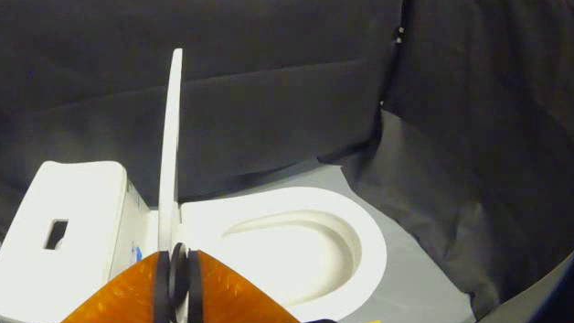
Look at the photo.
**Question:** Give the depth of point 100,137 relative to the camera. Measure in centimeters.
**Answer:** around 81.9 centimeters

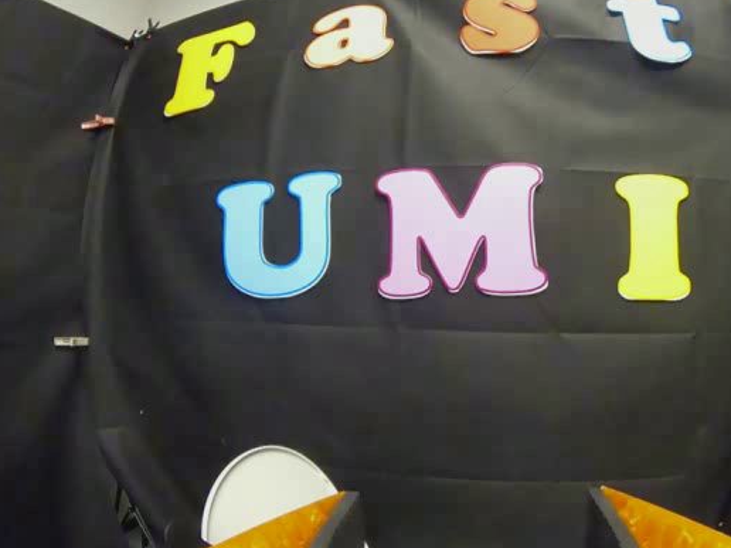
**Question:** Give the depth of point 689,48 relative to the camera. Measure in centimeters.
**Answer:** around 78.5 centimeters

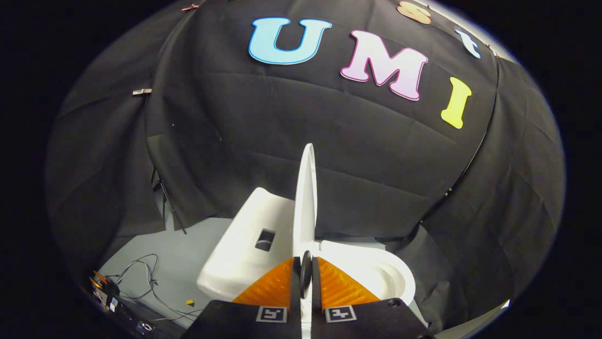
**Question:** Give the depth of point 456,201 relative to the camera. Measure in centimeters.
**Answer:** around 74.3 centimeters

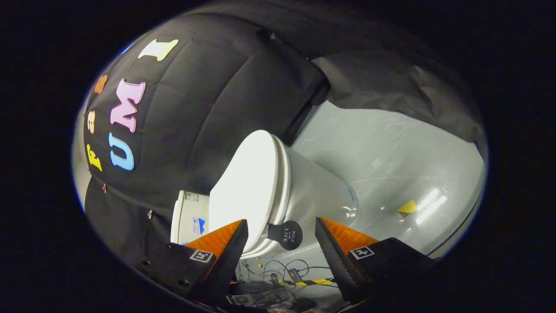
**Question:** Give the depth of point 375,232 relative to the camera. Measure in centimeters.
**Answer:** around 33.9 centimeters

